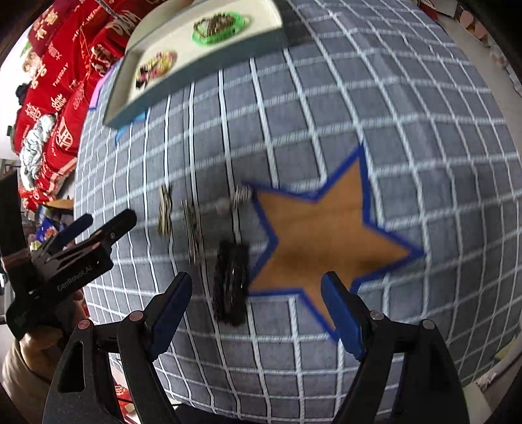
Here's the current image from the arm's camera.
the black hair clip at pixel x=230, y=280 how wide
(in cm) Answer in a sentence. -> The width across the black hair clip at pixel x=230, y=280 works out to 3.2 centimetres.
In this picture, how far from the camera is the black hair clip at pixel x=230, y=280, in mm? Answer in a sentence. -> Along the camera's viewing axis, the black hair clip at pixel x=230, y=280 is 168 millimetres out.
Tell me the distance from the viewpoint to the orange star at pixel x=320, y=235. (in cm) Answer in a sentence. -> The orange star at pixel x=320, y=235 is at a depth of 14.7 centimetres.
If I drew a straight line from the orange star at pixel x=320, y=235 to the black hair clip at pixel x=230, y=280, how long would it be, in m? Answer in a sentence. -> The direct distance between the orange star at pixel x=320, y=235 and the black hair clip at pixel x=230, y=280 works out to 0.084 metres.
